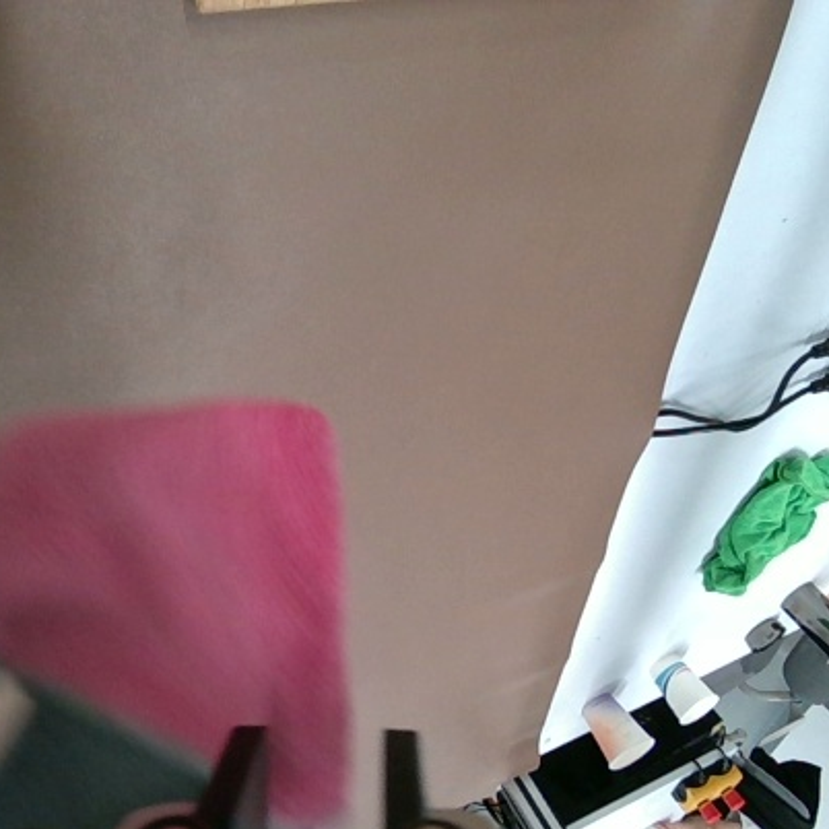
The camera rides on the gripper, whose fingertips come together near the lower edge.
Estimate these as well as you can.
the depth at the cloth at (153, 557), in centimeters? Answer in a sentence.
In this image, the depth of the cloth at (153, 557) is roughly 21.9 centimeters.

How far must the arm move sideways so the gripper is aligned with the cloth at (153, 557), in centimeters? Answer in a sentence.
The left-right offset of the cloth at (153, 557) with respect to the end effector is 5.1 centimeters to the left.

